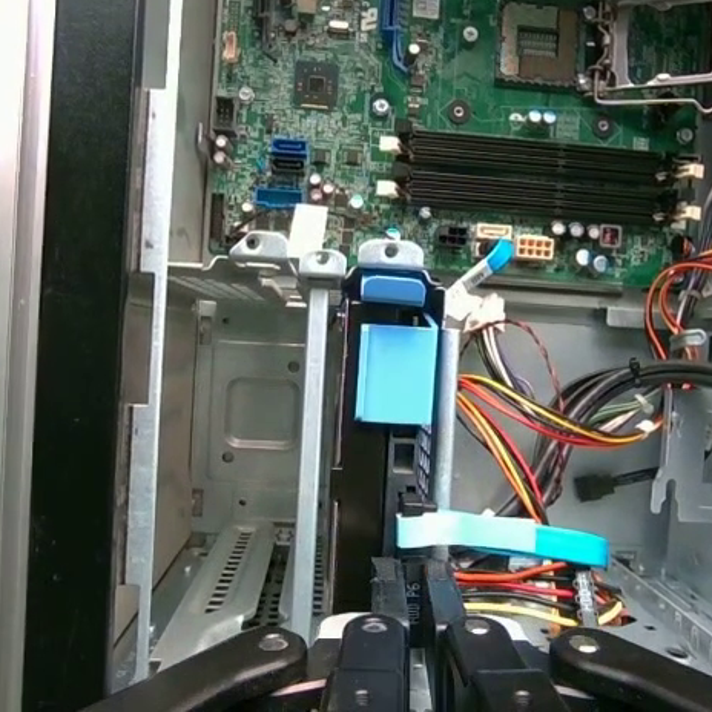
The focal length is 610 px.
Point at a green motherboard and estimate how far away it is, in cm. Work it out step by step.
Pixel: (484, 56)
Edges: (215, 109), (693, 138)
Apparent size = √((693 - 215)² + (138 - 109)²) = 479 px
Real size ≈ 24.1 cm
Depth = focal length × real size / apparent size = 610 × 24.1 / 479 = 30.7 cm
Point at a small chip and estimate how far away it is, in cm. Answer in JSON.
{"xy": [425, 5], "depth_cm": 30.0}
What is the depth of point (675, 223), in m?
0.31
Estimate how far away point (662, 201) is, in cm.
30.3
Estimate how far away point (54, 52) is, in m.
0.14
